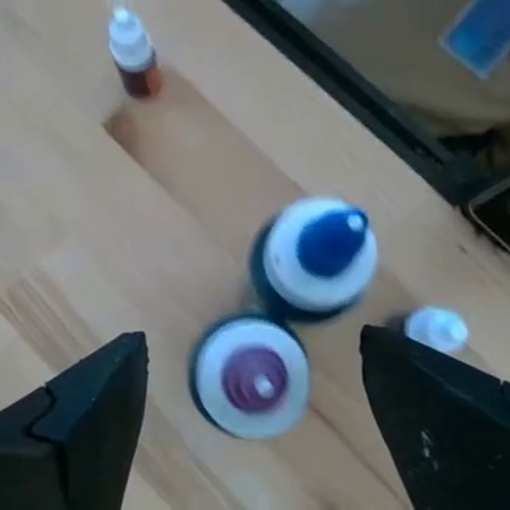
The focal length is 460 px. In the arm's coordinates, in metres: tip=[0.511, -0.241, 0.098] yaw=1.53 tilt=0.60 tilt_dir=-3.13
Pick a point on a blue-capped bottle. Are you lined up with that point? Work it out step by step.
Blue-capped bottle: pixel (318, 255)
Spot straight below the gripper: (251, 341)
Gap right in the image ~ 0.013 m
Gap up in the image ~ 0.016 m
Image right, in the arm's axes = (cos(yaw), sin(yaw)) = (cos(1.53), sin(1.53)) = (0.041, 0.999)
Image up, in the arm's axes = (-sin(yaw), cos(yaw)) = (-0.999, 0.041)
Move = gap right * image right + gap up * image up = 0.013 * (0.041, 0.999) + 0.016 * (-0.999, 0.041) = (-0.015, 0.014) m
Target = tip + move = (0.511, -0.241) + (-0.015, 0.014) = (0.496, -0.227) m
Distance to move = sqrt((-0.015)**2 + 0.014**2) = 0.021 m
Lined up (within 0.02 m)? 0.021 >= 0.02, so no
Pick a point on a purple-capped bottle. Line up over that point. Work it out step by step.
Purple-capped bottle: pixel (250, 376)
Spot straight below the gripper: (251, 341)
Gap right in the image ~ -0.001 m
Gap up in the image ~ -0.008 m
Image right, in the arm's axes = (cos(yaw), sin(yaw)) = (cos(1.53), sin(1.53)) = (0.041, 0.999)
Image up, in the arm's axes = (-sin(yaw), cos(yaw)) = (-0.999, 0.041)
Move = gap right * image right + gap up * image up = -0.001 * (0.041, 0.999) + (-0.008) * (-0.999, 0.041) = (0.008, -0.001) m
Target = tip + move = (0.511, -0.241) + (0.008, -0.001) = (0.519, -0.242) m
Distance to move = sqrt(0.008**2 + (-0.001)**2) = 0.008 m
Lined up before the move (within 0.02 m)? 0.008 < 0.02, so yes
